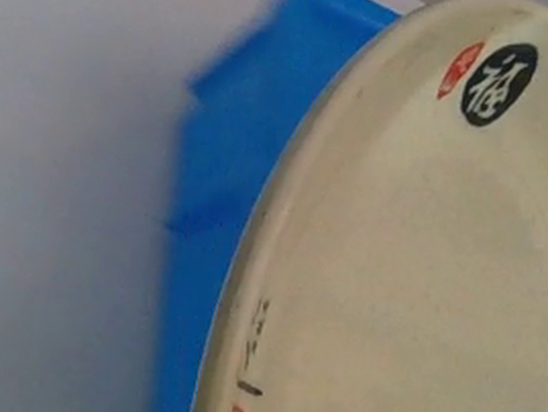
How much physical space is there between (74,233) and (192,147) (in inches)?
2.29

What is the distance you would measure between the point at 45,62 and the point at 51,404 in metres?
0.135

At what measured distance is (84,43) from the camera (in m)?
0.330

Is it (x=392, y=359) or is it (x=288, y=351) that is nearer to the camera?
(x=288, y=351)

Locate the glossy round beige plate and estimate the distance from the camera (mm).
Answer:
(447, 349), 153 mm

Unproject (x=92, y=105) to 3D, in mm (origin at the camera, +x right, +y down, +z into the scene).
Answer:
(-75, -42, 324)

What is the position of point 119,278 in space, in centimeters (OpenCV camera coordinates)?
(-6.1, 2.8, 31.1)

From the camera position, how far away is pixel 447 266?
152 mm

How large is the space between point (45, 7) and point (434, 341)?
0.237 meters

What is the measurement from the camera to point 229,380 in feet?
0.279

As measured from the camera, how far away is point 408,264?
0.468 ft

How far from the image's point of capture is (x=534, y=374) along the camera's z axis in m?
0.177

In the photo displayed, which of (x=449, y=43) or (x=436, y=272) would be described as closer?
(x=449, y=43)

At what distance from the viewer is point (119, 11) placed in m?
0.345

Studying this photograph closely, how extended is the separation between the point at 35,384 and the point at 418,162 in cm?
19.0

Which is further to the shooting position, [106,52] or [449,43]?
[106,52]

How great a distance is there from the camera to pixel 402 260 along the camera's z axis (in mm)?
142

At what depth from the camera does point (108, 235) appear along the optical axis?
0.313 meters
